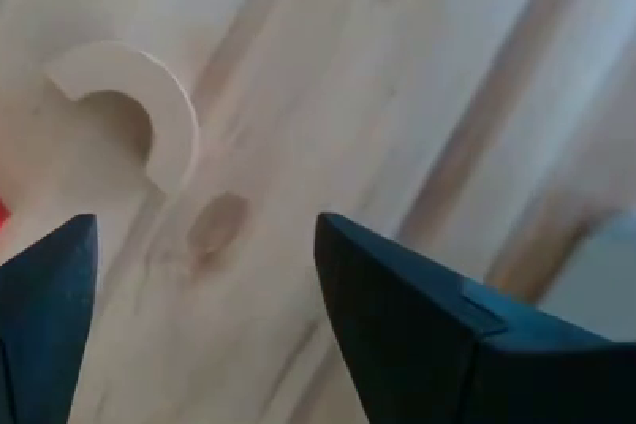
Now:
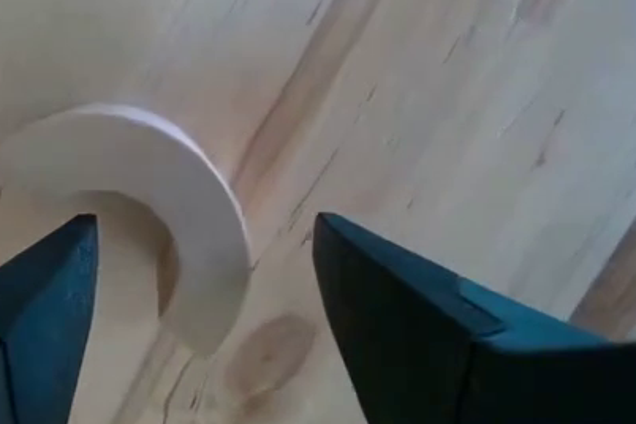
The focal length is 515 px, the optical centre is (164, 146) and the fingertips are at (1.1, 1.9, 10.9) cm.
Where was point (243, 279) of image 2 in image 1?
[198, 166]
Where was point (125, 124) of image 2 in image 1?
[124, 51]
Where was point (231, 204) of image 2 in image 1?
[190, 114]
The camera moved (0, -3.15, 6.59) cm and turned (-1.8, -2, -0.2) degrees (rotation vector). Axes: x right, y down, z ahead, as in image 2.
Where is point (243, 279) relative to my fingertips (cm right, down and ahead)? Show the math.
Match in image 1: (198, 166)
Lens distortion: small
Corrected for the turn = (198, 166) rotated by (1.8, 2, 0.2) degrees = (216, 150)
Disparity in y = 150 - 279 = -129 px
Pixels from centre = 150 - 146 = 4 px
Depth = (focal length * move down - pixels from centre * move ahead) / disparity = (515 * (-3.15) - 4 * 6.59) / (-129) = (-1622.25 - 26.36) / (-129) = -1648.61 / (-129) = 12.8 cm
Right of the camera = (x - centre x) * depth / focal length = (243 - 164) * 12.8 / 515 = 2.0 cm
Down from the camera = (y - centre y) * depth / focal length = (279 - 146) * 12.8 / 515 = 3.3 cm
From the fingertips = (right, down, depth) - fingertips = (2.0, 3.3, 12.8) - (1.1, 1.9, 10.9) = (0.9, 1.4, 1.9) cm
Would closing now pinch that exact spot? no
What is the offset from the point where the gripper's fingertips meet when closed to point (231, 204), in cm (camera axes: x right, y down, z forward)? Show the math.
Match in image 1: (190, 114)
Lens distortion: small
Corrected for the turn = (190, 114) rotated by (1.8, 2, 0.2) degrees = (208, 98)
Disparity in y = 98 - 204 = -106 px
Pixels from centre = 98 - 146 = -48 px
Depth = (focal length * move down - pixels from centre * move ahead) / disparity = (515 * (-3.15) - (-48) * 6.59) / (-106) = (-1622.25 - (-316.32)) / (-106) = -1305.93 / (-106) = 12.3 cm
Right of the camera = (x - centre x) * depth / focal length = (231 - 164) * 12.3 / 515 = 1.6 cm
Down from the camera = (y - centre y) * depth / focal length = (204 - 146) * 12.3 / 515 = 1.4 cm
From the fingertips = (right, down, depth) - fingertips = (1.6, 1.4, 12.3) - (1.1, 1.9, 10.9) = (0.5, -0.5, 1.4) cm
Would closing now pinch that exact spot? maybe
